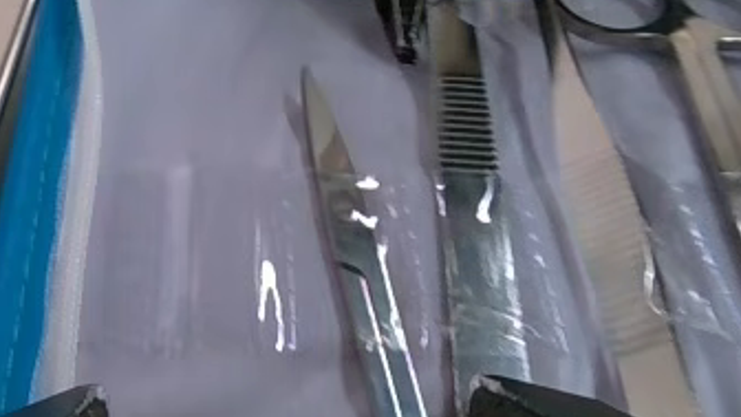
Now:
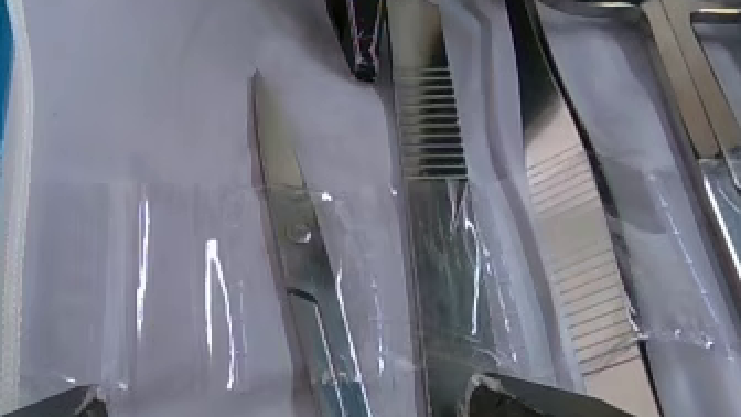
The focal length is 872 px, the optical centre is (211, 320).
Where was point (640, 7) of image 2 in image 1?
[668, 37]
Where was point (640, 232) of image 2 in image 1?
[666, 236]
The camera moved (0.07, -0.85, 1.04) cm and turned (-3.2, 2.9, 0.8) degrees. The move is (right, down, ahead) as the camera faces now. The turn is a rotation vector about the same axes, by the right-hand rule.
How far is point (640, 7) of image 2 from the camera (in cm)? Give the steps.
Match in image 1: (668, 37)
Lens distortion: small
With the camera's turn undone = (668, 37) rotated by (3.2, -2.9, -0.8) degrees = (617, -16)
Shift in x = 617 - 640 = -23 px
Pixels from centre = 617 - 211 = 406 px
Depth = (focal length * move right - pixels from centre * move ahead) / shift = (872 * 0.07 - 406 * 1.04) / (-23) = (61.04 - 422.24) / (-23) = -361.2 / (-23) = 15.7 cm
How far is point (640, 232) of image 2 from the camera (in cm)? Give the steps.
Match in image 1: (666, 236)
Lens distortion: small
With the camera's turn undone = (666, 236) rotated by (3.2, -2.9, -0.8) degrees = (613, 183)
Shift in y = 183 - 232 = -49 px
Pixels from centre = 183 - 320 = -137 px
Depth = (focal length * move down - pixels from centre * move ahead) / shift = (872 * (-0.85) - (-137) * 1.04) / (-49) = (-741.2 - (-142.48)) / (-49) = -598.72 / (-49) = 12.2 cm
